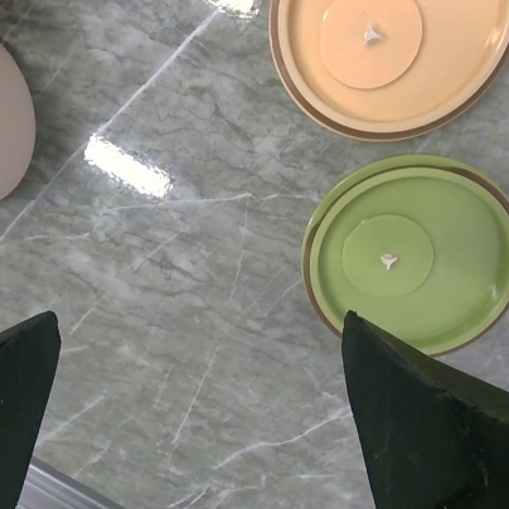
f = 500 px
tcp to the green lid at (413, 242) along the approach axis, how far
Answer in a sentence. For the fingertips to be even with the green lid at (413, 242), the arm must advance 95 mm.
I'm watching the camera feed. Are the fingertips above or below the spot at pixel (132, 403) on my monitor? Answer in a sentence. In the picture, the fingertips are above the spot at pixel (132, 403).
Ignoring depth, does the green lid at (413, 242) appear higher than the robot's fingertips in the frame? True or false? True.
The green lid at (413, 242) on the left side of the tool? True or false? False.
